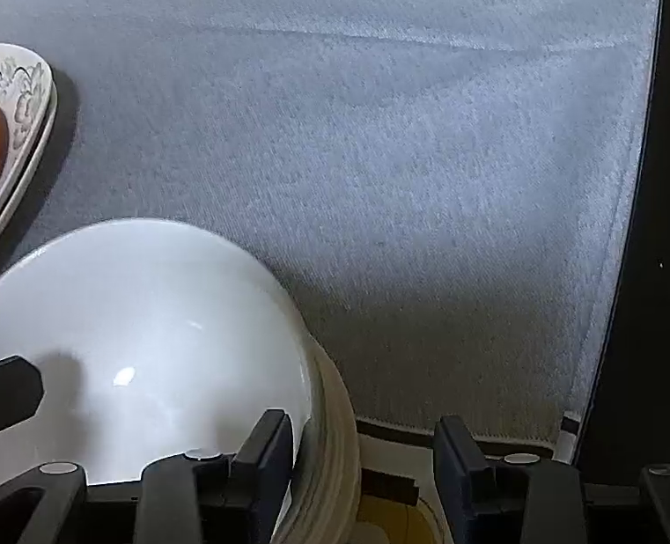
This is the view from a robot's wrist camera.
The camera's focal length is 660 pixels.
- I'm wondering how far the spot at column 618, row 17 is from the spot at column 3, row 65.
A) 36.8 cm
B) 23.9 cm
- A
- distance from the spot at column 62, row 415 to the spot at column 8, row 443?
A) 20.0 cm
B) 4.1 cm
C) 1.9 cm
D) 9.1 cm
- C
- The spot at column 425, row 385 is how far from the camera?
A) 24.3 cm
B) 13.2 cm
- A
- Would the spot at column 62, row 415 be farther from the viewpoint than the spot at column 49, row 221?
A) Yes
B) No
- B
